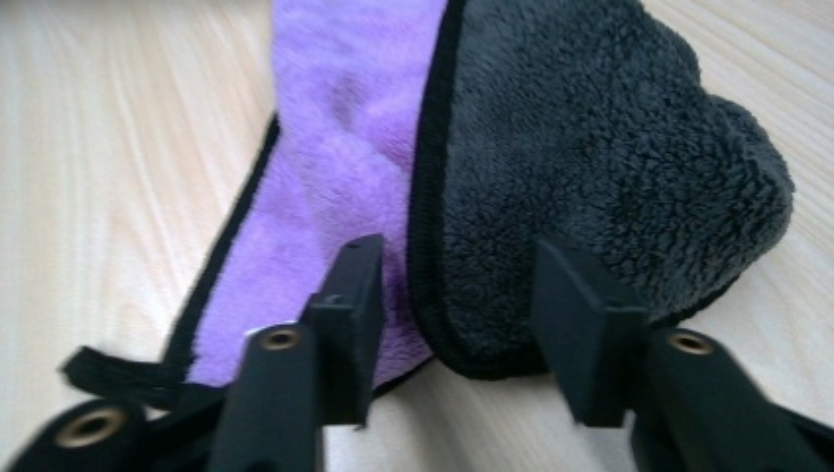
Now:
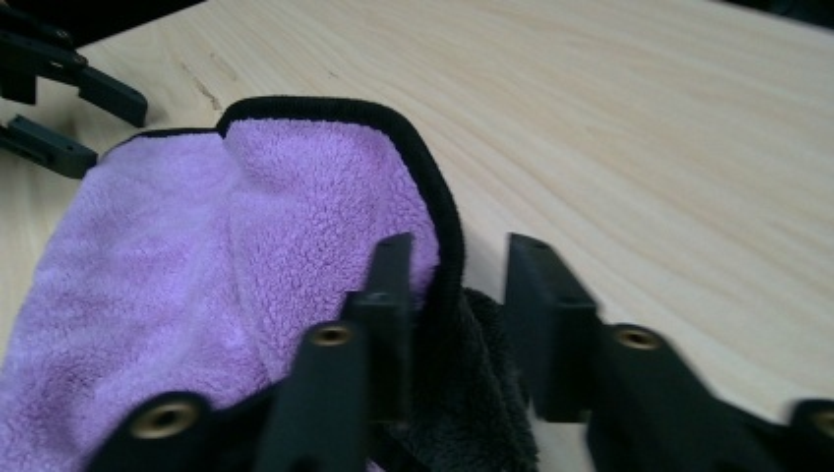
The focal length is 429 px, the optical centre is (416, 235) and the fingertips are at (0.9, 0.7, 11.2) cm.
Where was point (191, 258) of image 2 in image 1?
[422, 33]
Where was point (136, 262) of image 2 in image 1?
[365, 27]
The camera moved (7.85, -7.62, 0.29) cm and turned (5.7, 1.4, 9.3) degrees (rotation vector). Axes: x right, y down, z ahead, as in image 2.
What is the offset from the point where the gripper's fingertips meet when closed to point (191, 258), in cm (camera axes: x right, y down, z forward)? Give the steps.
Match in image 1: (422, 33)
Lens distortion: small
Corrected for the turn = (422, 33) rotated by (-5.7, -1.4, -9.3) degrees = (383, 85)
Shift in x = 383 - 191 = 192 px
Pixels from centre = 383 - 416 = -33 px
Depth = (focal length * move right - pixels from centre * move ahead) / shift = (429 * 7.85 - (-33) * 0.29) / 192 = (3367.65 - (-9.57)) / 192 = 3377.22 / 192 = 17.6 cm
Right of the camera = (x - centre x) * depth / focal length = (191 - 416) * 17.6 / 429 = -9.2 cm
Down from the camera = (y - centre y) * depth / focal length = (258 - 235) * 17.6 / 429 = 0.9 cm
From the fingertips = (right, down, depth) - fingertips = (-9.2, 0.9, 17.6) - (0.9, 0.7, 11.2) = (-10.1, 0.2, 6.4) cm
Between the fingers? no
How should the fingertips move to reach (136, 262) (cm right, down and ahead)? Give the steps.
Match in image 1: (365, 27)
Lens distortion: small
Corrected for the turn = (365, 27) rotated by (-5.7, -1.4, -9.3) degrees = (328, 88)
Shift in x = 328 - 136 = 192 px
Pixels from centre = 328 - 416 = -88 px
Depth = (focal length * move right - pixels from centre * move ahead) / shift = (429 * 7.85 - (-88) * 0.29) / 192 = (3367.65 - (-25.52)) / 192 = 3393.17 / 192 = 17.7 cm
Right of the camera = (x - centre x) * depth / focal length = (136 - 416) * 17.7 / 429 = -11.6 cm
Down from the camera = (y - centre y) * depth / focal length = (262 - 235) * 17.7 / 429 = 1.1 cm
From the fingertips = (right, down, depth) - fingertips = (-11.6, 1.1, 17.7) - (0.9, 0.7, 11.2) = (-12.5, 0.4, 6.5) cm
Between the fingers? no
